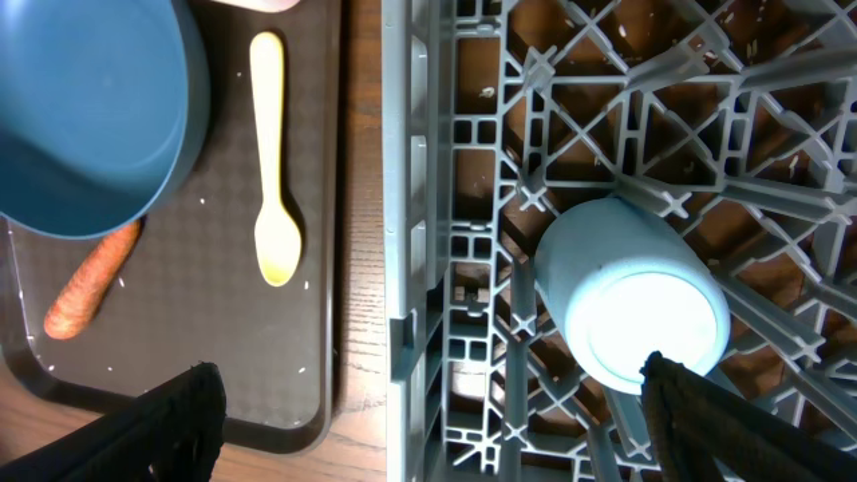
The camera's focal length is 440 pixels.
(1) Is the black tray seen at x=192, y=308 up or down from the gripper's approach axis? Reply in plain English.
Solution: In the end effector's frame, pointing straight at the black tray seen at x=192, y=308 requires the gripper to move down.
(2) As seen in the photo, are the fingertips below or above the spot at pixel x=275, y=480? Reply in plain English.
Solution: The fingertips appear above the spot at pixel x=275, y=480 in the photo.
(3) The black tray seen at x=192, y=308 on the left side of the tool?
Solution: Yes
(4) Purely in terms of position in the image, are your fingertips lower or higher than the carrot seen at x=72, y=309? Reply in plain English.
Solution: In the image, the fingertips appear lower than the carrot seen at x=72, y=309.
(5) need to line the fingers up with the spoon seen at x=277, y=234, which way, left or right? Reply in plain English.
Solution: In the photo, the spoon seen at x=277, y=234 is found to the left of the gripper.
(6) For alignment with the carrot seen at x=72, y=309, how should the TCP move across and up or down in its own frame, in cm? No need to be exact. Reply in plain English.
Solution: The alignment correction needed for the carrot seen at x=72, y=309 in the end effector's frame is 27 cm left and 11 cm down.
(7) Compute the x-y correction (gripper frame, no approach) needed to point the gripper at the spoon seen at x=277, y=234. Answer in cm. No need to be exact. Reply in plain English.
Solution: The in-plane displacement from the gripper axis to the spoon seen at x=277, y=234 amounts to 10 cm left and 5 cm down.
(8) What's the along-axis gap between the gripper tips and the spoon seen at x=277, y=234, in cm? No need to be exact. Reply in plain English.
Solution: For the fingertips to be even with the spoon seen at x=277, y=234, the arm must advance 19 cm.
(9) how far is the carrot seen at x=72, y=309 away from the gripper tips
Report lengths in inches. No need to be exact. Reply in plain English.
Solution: Distance from the claw tips to the carrot seen at x=72, y=309 is estimated at 14 in.
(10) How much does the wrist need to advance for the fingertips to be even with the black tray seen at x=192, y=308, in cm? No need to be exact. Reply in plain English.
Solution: The remaining forward travel before the fingers are even with the black tray seen at x=192, y=308 is 20 cm.
